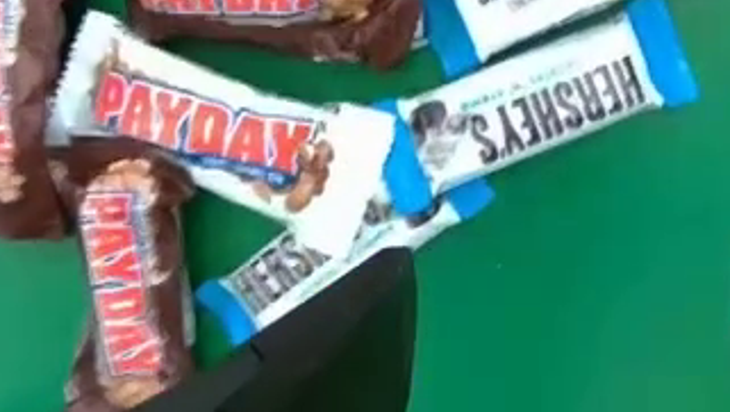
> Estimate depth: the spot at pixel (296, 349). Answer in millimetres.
75 millimetres, roughly.
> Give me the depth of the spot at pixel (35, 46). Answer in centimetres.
Somewhere near 22.9 centimetres.
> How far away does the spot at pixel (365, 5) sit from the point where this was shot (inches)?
7.9 inches.
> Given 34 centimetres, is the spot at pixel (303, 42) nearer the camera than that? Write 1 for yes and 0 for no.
1
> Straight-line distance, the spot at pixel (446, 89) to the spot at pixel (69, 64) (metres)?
Around 0.116 metres.
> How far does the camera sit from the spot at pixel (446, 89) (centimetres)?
Around 21.1 centimetres.
